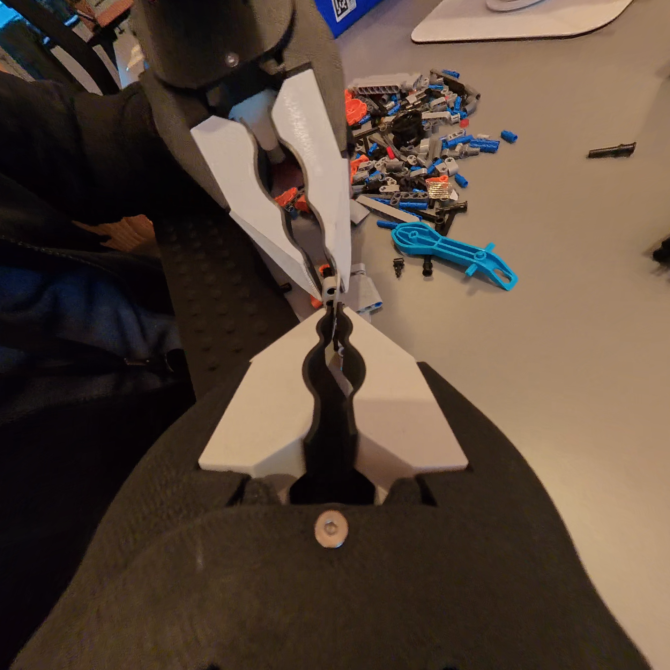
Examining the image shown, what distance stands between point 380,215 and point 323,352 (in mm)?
192

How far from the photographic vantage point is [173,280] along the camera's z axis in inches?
11.44

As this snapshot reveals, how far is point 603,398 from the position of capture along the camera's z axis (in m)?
0.144

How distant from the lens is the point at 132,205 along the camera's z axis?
0.335m

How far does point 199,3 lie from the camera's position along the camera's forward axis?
0.123 m

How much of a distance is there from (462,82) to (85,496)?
0.486 m

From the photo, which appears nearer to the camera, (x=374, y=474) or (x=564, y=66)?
(x=374, y=474)

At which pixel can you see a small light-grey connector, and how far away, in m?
(329,290), 0.150 m

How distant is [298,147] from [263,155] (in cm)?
2.2

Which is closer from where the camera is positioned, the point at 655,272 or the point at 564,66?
the point at 655,272

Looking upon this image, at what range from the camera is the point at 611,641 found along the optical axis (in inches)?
1.62

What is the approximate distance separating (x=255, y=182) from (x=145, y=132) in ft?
0.722

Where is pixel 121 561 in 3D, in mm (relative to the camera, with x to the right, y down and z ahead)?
(-37, 39, 48)

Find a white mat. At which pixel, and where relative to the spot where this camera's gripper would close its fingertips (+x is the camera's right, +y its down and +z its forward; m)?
[507,21], offset (0.189, -0.328, 0.155)

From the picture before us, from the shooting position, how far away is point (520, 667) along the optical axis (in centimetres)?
3.6

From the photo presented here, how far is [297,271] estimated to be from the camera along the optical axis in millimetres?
147

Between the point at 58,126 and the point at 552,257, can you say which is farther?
the point at 58,126

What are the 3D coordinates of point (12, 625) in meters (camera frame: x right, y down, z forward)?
(-0.172, 0.155, 0.150)

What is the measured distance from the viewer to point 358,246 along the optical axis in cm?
24.9
